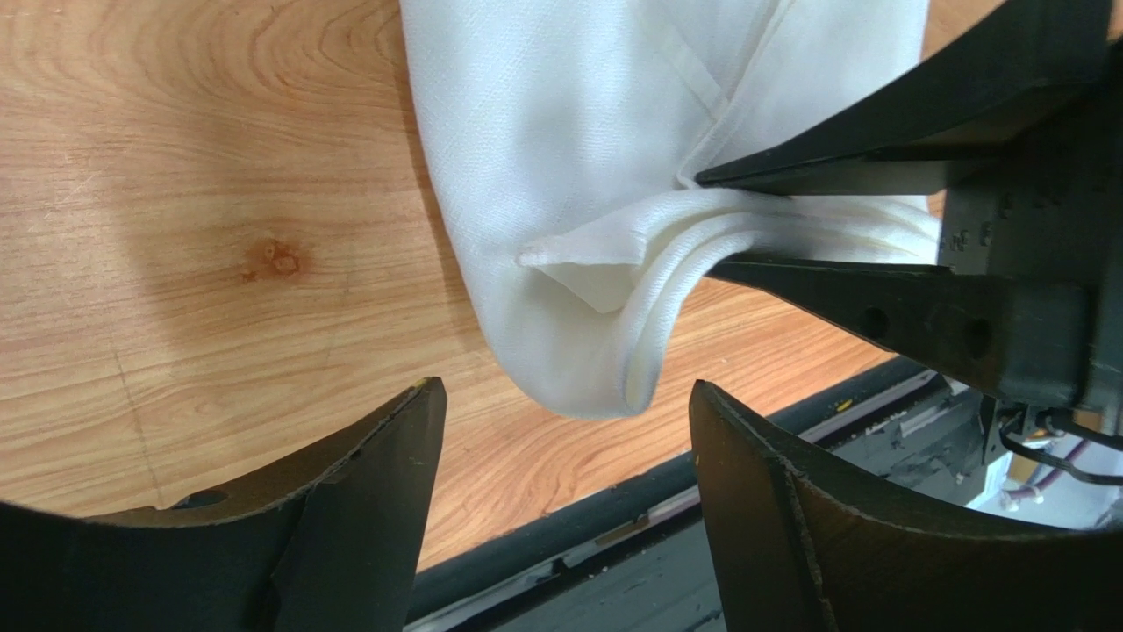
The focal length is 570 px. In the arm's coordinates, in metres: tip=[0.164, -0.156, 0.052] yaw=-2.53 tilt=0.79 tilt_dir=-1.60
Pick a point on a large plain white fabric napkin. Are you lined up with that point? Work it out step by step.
Large plain white fabric napkin: at (586, 97)
Spot straight below the gripper: (523, 364)
Gap right in the picture ≈ 0.031 m
Gap up in the picture ≈ 0.077 m
Picture right, in the arm's axes = (cos(yaw), sin(yaw)) = (cos(-2.53), sin(-2.53)) = (-0.819, -0.574)
Picture up, in the arm's axes = (-sin(yaw), cos(yaw)) = (0.574, -0.819)
Move = gap right × picture right + gap up × picture up = 0.031 × (-0.819, -0.574) + 0.077 × (0.574, -0.819) = (0.019, -0.081) m
Goal = tip + move = (0.164, -0.156) + (0.019, -0.081) = (0.183, -0.237) m
Distance to move = √(0.019² + (-0.081)²) = 0.083 m
Lined up (within 0.02 m)? 0.083 ≥ 0.02, so no
